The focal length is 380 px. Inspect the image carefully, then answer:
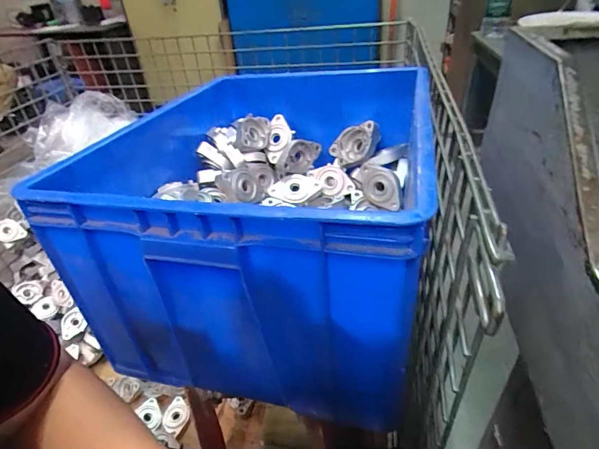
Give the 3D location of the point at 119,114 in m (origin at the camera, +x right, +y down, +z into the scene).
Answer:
(-0.600, -0.368, 1.246)

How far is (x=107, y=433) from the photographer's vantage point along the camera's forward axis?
0.289m

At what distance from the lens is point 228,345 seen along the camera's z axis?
1.402ft

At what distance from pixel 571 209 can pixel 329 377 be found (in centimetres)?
27.1

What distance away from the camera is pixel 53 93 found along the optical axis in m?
1.247

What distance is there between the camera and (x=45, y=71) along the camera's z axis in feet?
3.897

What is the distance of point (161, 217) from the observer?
341mm

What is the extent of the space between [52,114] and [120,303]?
1.031m

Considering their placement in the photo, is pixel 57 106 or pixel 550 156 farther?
pixel 57 106

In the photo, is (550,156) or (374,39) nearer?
(550,156)

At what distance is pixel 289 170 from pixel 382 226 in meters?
0.479

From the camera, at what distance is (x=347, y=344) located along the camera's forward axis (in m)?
0.377

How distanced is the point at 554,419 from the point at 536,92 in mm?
293

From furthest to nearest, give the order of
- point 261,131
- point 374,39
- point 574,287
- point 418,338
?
point 374,39 → point 261,131 → point 418,338 → point 574,287

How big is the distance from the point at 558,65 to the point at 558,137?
65 millimetres

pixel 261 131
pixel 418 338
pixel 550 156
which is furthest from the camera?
pixel 261 131

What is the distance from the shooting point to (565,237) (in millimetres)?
301

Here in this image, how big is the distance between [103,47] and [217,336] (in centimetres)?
114.2

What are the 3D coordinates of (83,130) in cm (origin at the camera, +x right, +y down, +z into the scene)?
(-68.8, -29.8, 118.5)

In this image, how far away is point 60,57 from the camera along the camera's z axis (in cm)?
122.4

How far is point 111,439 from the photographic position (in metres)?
0.286

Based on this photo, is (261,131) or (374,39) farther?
(374,39)

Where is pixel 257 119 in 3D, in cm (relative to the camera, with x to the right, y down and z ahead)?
(-8.1, -20.3, 73.2)
